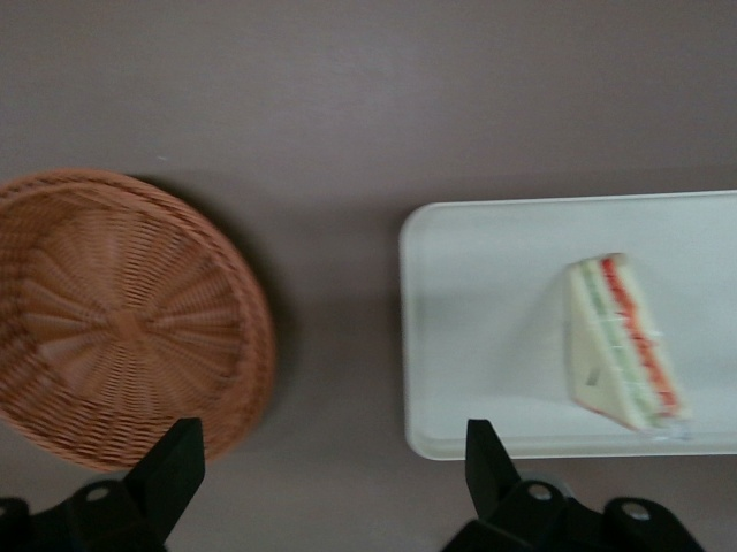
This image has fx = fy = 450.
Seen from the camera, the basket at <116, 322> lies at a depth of 429 mm.
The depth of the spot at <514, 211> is 394 mm.
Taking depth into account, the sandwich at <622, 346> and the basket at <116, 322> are 454 mm apart.
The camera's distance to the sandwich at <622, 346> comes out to 358 mm.
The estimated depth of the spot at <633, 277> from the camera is 407 mm.
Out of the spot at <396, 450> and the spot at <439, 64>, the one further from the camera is the spot at <396, 450>.
